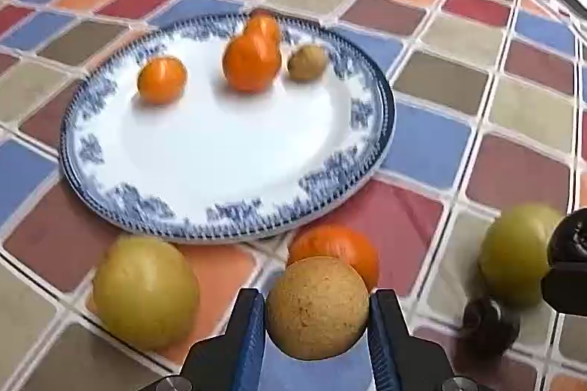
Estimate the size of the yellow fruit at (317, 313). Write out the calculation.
Actual size ~ 2.7 cm
Endpoints: (317, 256), (317, 359)
Apparent size = 359 - 256 = 103 px
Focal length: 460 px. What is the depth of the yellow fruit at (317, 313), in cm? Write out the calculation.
Distance = focal length * actual size / apparent size = 460 * 2.7 / 103 = 12.1 cm
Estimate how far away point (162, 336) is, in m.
0.179
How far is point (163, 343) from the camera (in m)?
0.182
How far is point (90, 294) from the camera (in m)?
0.210
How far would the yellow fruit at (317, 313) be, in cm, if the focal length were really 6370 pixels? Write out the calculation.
Distance = focal length * actual size / apparent size = 6370 * 2.7 / 103 = 167.0 cm
